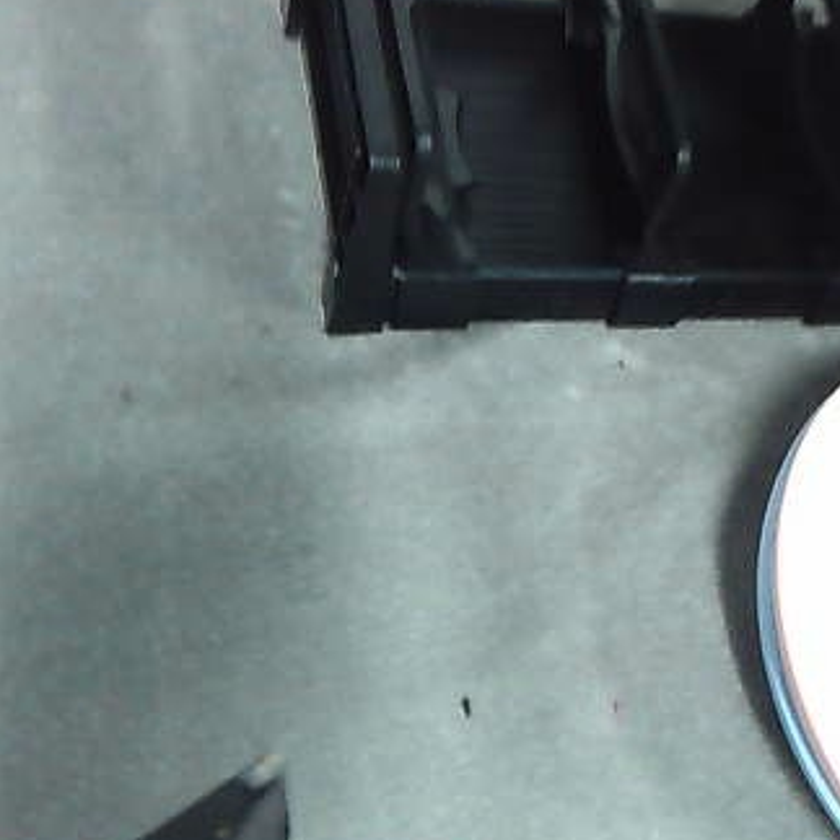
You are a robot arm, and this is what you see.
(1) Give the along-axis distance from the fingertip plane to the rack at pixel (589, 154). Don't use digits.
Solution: thirty centimetres
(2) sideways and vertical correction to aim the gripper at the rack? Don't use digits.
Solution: left by zero centimetres, then up by four centimetres
